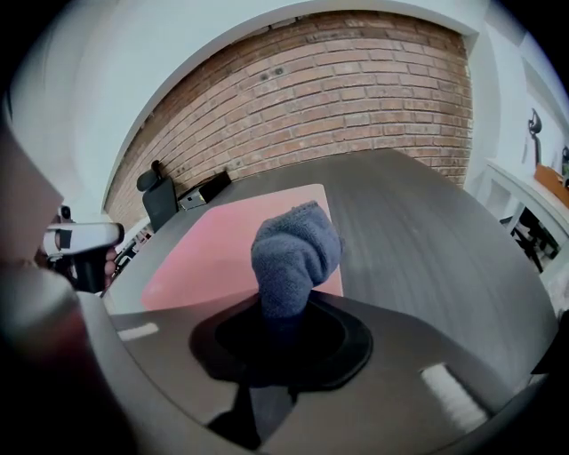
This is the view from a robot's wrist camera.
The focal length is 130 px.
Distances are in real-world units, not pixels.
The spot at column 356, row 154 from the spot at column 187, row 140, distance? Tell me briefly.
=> 96.0 cm
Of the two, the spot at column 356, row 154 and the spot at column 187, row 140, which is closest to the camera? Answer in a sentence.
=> The spot at column 356, row 154 is nearer.
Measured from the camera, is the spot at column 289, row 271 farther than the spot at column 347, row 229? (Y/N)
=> N
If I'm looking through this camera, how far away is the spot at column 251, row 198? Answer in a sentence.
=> Its depth is about 44.7 cm.
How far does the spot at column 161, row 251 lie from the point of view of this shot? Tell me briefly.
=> 36.9 cm from the camera.
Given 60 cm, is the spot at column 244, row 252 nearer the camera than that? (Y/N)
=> Y
